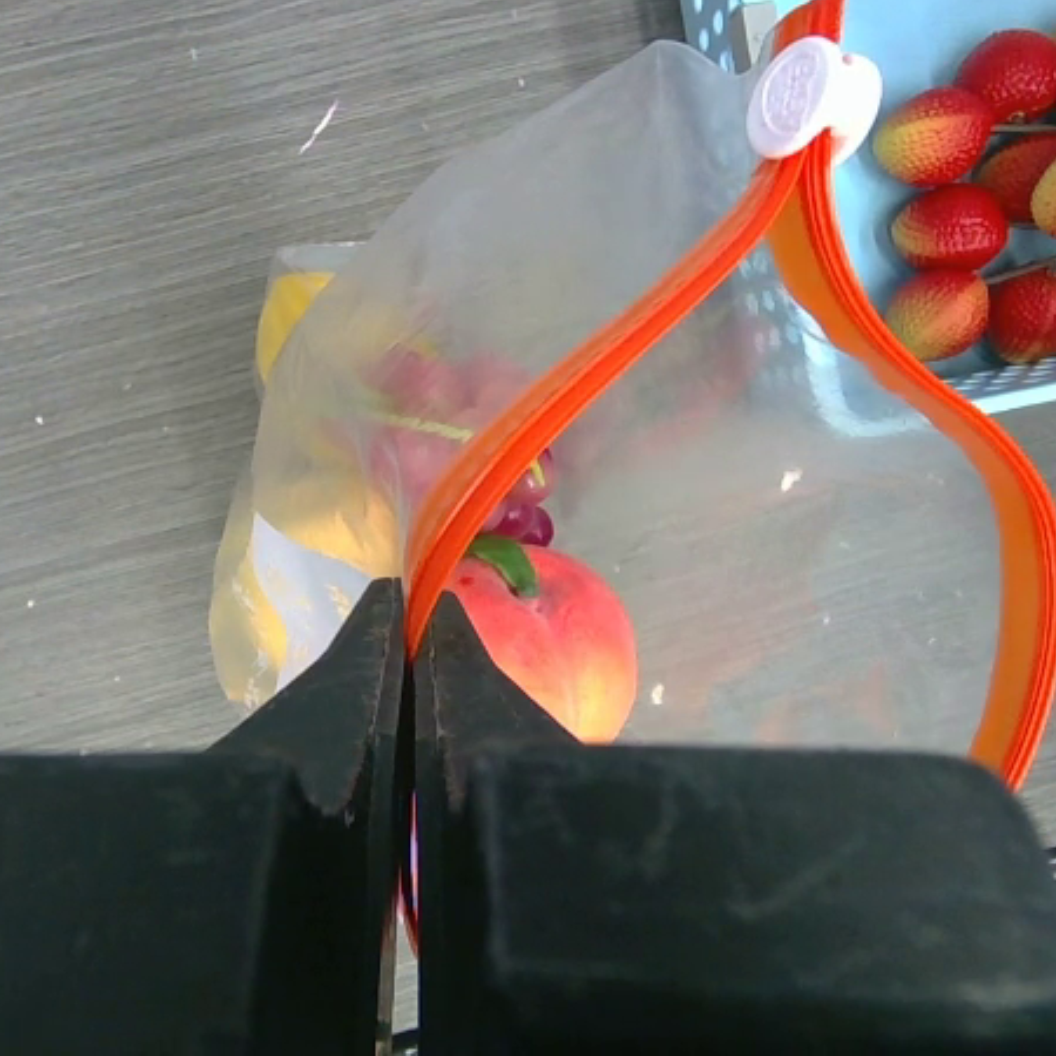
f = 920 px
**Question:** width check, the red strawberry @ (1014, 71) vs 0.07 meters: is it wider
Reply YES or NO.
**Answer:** NO

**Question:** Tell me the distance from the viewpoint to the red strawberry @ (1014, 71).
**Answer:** It's 0.346 meters away.

